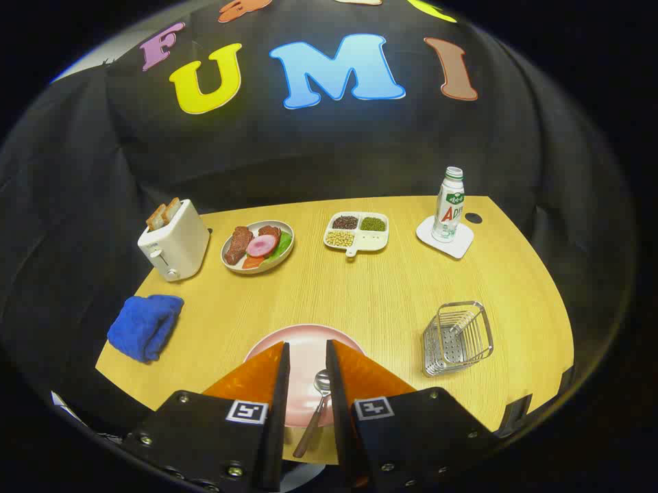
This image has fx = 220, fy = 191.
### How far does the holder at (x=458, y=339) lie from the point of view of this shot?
Its depth is about 29.9 cm.

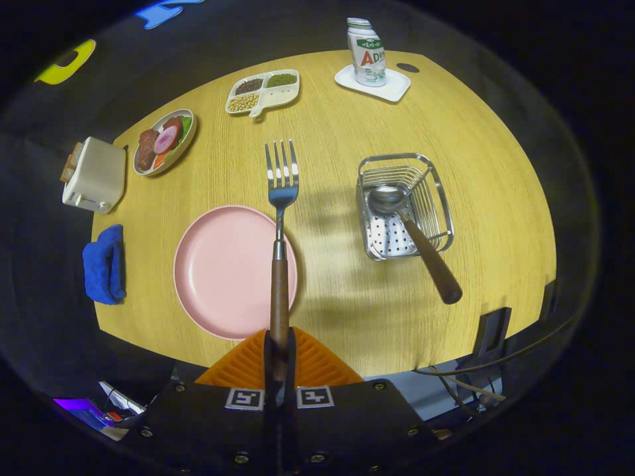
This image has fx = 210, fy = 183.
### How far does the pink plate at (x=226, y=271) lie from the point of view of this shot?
Its depth is about 28.8 cm.

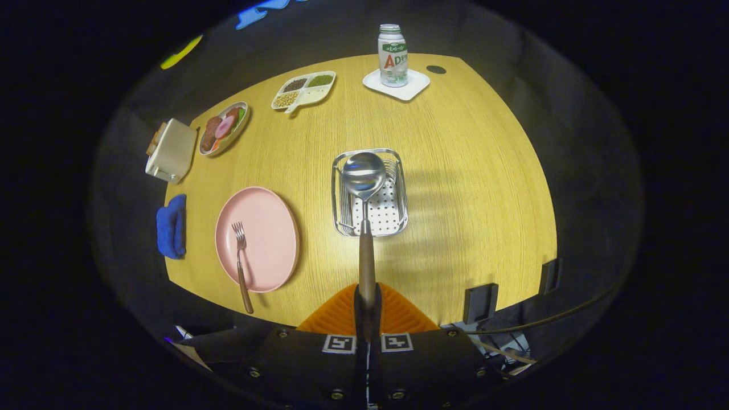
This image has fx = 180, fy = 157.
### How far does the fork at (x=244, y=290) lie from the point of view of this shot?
Its depth is about 23.9 cm.

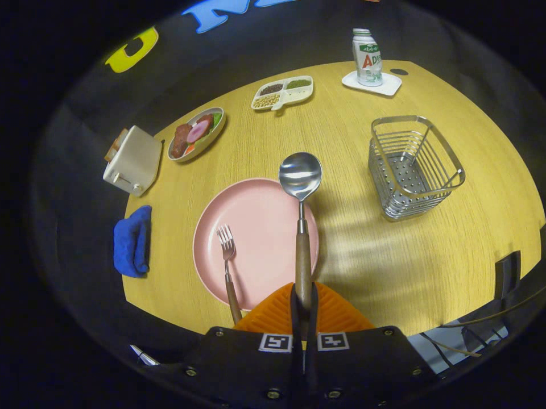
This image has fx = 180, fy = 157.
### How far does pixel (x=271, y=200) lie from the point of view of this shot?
Its depth is about 27.2 cm.

